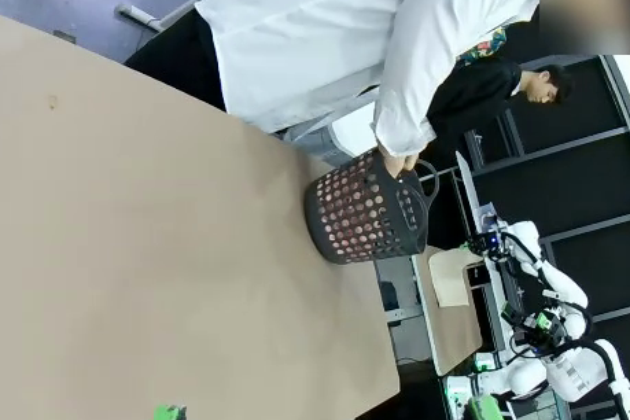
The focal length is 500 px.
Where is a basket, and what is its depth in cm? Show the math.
Location: (365, 212)
Edge pixels: (360, 155), (376, 259)
Span in pixels = √((376 - 360)² + (259 - 155)²) = 105 px
Actual span ≈ 21.4 cm
Distance from the camera = focal length × actual span / span in pixels = 500 × 21.4 / 105 = 101.9 cm
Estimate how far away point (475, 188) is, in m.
4.698
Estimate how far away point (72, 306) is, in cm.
47.8
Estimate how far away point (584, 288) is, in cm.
421.6
